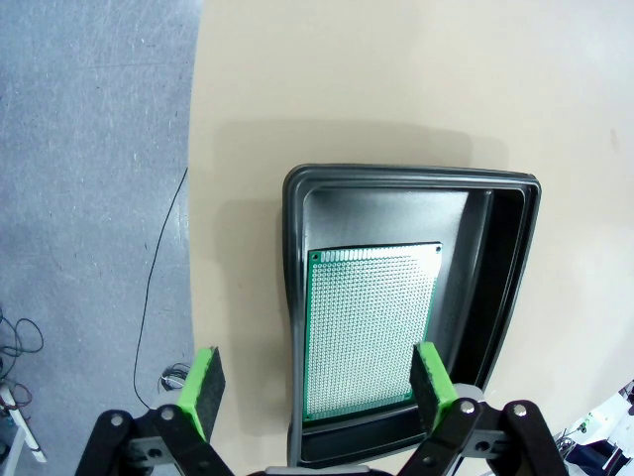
Camera-to-spot at pixel x=355, y=424 range?
=> 0.224 m
Measured from the camera, is the spot at pixel x=144, y=176 farther than the spot at pixel x=540, y=80? True or false?
=> true
Quick one: depth of the spot at pixel x=521, y=390?
=> 0.295 m
What is the depth value of the spot at pixel x=606, y=241?
=> 0.265 m
Between the spot at pixel x=63, y=442 and the spot at pixel x=527, y=396, what's closest to the camera?
=> the spot at pixel x=527, y=396
What is the true 3D distance from the spot at pixel x=355, y=424 to the spot at pixel x=521, y=390?
=> 0.192 m
